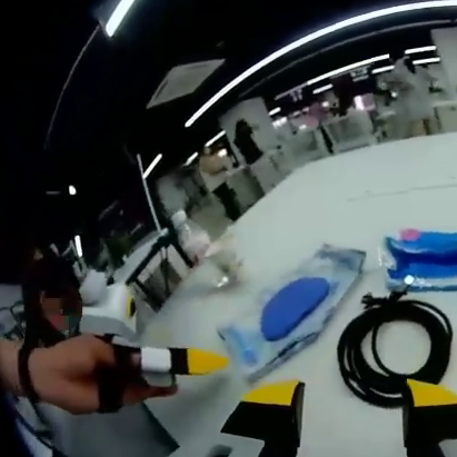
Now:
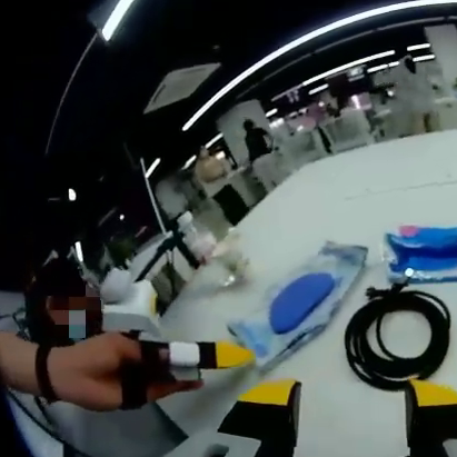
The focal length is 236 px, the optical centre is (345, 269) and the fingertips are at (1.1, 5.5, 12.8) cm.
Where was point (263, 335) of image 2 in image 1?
[253, 342]
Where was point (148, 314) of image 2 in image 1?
[122, 317]
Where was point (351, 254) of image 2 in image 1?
[349, 258]
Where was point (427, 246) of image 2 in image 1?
[429, 251]
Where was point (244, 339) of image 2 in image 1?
[233, 345]
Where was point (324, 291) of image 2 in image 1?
[318, 297]
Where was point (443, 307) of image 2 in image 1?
[443, 318]
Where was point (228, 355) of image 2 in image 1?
[201, 362]
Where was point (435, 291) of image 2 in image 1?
[435, 301]
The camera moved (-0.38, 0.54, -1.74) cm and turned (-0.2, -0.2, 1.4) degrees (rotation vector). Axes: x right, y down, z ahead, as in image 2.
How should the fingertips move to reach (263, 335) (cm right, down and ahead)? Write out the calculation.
Match in image 1: (253, 342)
Lens distortion: too large to triangulate
Estimated depth ~ 29.5 cm
Right of the camera ~ -11.0 cm
Down from the camera ~ 8.9 cm
From the fingertips = (right, down, depth) - fingertips = (-11.0, 8.9, 29.5) - (1.1, 5.5, 12.8) = (-12.1, 3.4, 16.7) cm
Between the fingers? no
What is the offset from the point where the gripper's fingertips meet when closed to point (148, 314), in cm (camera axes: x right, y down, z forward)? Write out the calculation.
Match in image 1: (122, 317)
Lens distortion: too large to triangulate
Estimated depth ~ 18.7 cm
Right of the camera ~ -21.5 cm
Down from the camera ~ 4.8 cm
From the fingertips = (right, down, depth) - fingertips = (-21.5, 4.8, 18.7) - (1.1, 5.5, 12.8) = (-22.6, -0.7, 5.9) cm
Between the fingers? no
